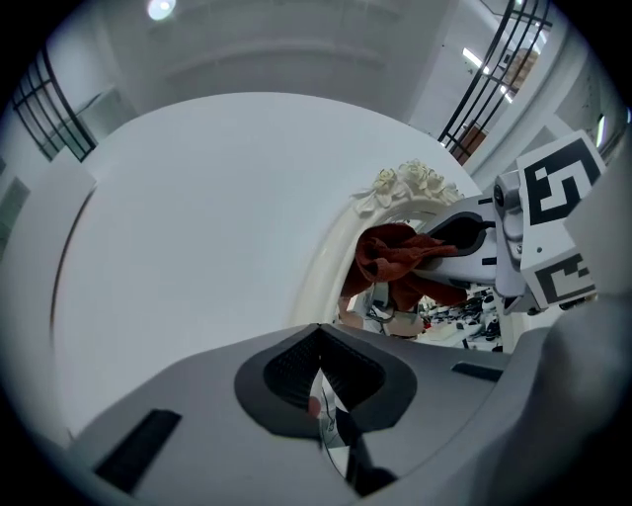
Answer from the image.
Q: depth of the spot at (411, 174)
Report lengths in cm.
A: 20.6 centimetres
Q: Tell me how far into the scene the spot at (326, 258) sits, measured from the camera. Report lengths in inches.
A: 6.1 inches
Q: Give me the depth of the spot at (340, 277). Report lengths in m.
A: 0.150 metres
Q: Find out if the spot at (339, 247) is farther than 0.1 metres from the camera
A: yes
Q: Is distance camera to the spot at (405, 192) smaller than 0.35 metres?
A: yes
